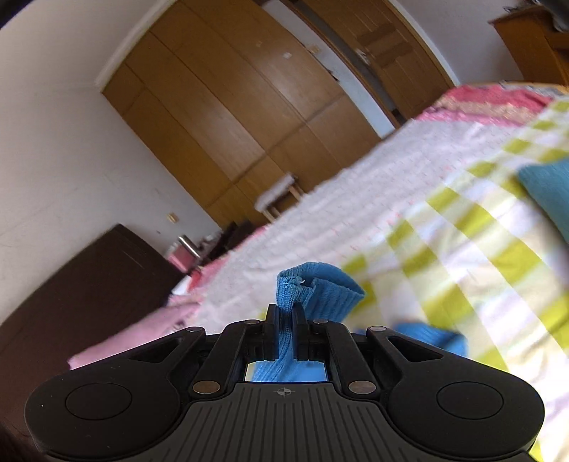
**So how far away from us is the spot at pixel (504,212) in this picture, in m?**
0.283

**whats closer to the camera the spot at pixel (489,94) or the ribbed blue cuff at (317,288)**
ribbed blue cuff at (317,288)

**I want to know how far the spot at pixel (356,139) is from the camera. (in m)**
2.014

**For my depth test, please say which of the spot at pixel (436,76) and the spot at pixel (374,177) is the farther object.**
spot at pixel (436,76)

**Let me know the depth of the spot at pixel (67,343). (in m)**
0.826

**Is the spot at pixel (268,278) more distant from the camera than 0.4 m?**
Yes

**So how far is the spot at pixel (356,139) from the ribbed blue cuff at (317,288), in m?**
2.143

**Roughly how far is the spot at pixel (504,212) from the spot at pixel (374,177) in the actual scene, in m?**
0.522

